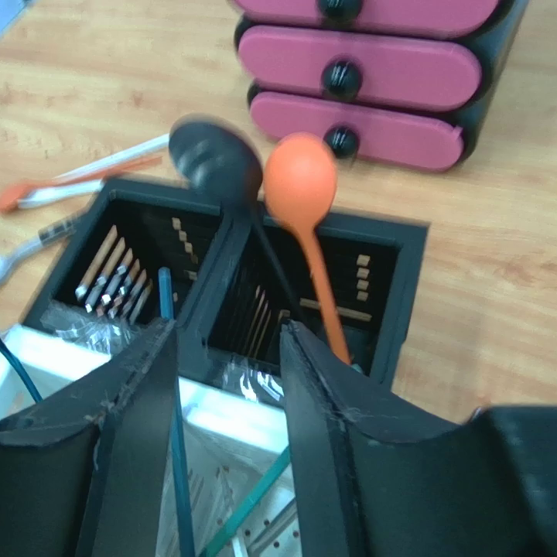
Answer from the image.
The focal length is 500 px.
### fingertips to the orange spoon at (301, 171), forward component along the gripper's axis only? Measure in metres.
I'd say 0.109 metres.

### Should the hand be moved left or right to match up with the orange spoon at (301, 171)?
Should be right.

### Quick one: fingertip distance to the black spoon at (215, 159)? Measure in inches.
I estimate 4.9 inches.

